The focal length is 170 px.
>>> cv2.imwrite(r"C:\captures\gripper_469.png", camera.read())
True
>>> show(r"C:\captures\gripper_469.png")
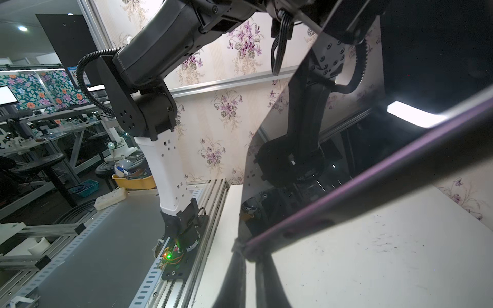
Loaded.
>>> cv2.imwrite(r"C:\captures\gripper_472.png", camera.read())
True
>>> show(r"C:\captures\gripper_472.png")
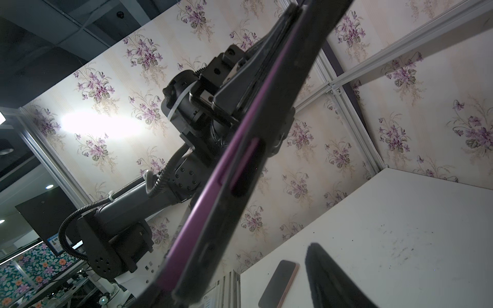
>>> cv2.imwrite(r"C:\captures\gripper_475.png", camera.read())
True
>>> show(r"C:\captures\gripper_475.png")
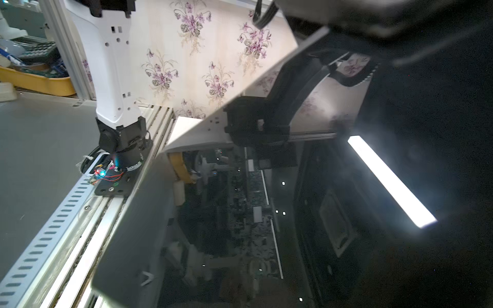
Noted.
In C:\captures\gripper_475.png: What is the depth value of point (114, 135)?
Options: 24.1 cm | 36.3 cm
36.3 cm
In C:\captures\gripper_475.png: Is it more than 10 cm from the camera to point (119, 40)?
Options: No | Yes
Yes
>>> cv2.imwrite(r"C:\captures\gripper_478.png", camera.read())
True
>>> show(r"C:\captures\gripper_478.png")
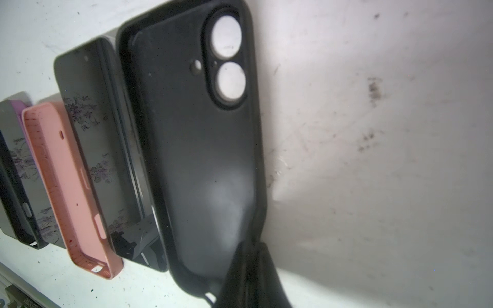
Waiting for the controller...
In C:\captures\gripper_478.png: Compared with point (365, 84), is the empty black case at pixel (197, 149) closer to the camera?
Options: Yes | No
No
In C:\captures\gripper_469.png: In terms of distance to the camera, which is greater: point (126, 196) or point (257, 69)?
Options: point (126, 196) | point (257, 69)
point (126, 196)
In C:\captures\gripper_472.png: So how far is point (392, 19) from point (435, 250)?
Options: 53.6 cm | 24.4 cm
53.6 cm
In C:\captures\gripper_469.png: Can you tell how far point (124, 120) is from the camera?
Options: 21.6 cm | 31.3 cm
31.3 cm
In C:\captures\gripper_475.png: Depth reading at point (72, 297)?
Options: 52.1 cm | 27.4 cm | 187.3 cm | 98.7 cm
27.4 cm
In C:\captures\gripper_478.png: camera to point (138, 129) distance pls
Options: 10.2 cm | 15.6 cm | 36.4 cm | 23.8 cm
10.2 cm
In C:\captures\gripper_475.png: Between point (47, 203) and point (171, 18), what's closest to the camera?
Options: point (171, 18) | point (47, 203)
point (47, 203)
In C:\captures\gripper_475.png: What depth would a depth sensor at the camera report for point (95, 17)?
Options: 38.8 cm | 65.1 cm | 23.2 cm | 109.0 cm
23.2 cm
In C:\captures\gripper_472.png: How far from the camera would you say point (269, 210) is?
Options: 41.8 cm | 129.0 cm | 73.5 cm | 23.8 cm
73.5 cm
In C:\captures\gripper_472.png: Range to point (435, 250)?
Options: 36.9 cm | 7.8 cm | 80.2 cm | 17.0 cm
36.9 cm
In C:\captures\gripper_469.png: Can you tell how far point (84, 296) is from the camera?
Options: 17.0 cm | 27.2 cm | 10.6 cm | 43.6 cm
43.6 cm
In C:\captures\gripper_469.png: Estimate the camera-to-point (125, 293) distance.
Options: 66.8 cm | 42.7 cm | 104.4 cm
42.7 cm
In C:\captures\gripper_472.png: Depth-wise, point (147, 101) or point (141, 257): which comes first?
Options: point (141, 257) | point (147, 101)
point (141, 257)
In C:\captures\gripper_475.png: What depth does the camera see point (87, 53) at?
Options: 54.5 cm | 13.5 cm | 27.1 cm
27.1 cm
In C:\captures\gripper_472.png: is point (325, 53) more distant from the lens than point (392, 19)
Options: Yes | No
Yes
